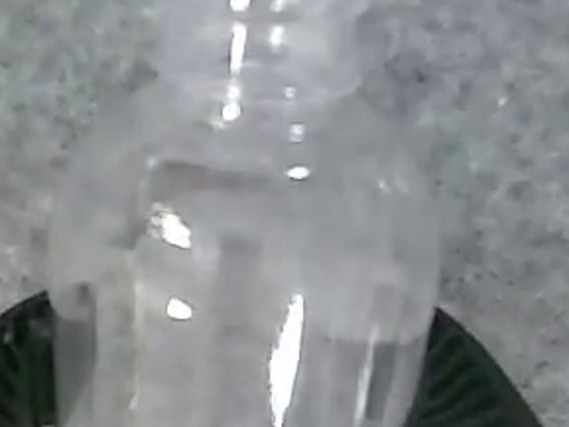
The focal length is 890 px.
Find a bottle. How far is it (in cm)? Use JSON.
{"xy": [245, 225], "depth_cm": 11.6}
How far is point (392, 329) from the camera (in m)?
0.121
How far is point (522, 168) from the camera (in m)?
0.120
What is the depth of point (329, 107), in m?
0.110
